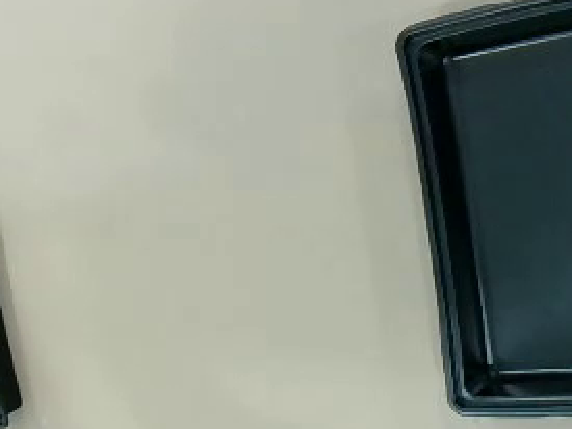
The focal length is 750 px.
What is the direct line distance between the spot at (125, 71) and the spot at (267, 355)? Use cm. 21.7 centimeters
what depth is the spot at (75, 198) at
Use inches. 21.4 inches
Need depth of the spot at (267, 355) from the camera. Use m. 0.452 meters
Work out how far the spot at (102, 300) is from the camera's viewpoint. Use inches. 21.1 inches
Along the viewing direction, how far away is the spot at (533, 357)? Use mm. 353 millimeters
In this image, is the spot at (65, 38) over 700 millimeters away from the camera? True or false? false
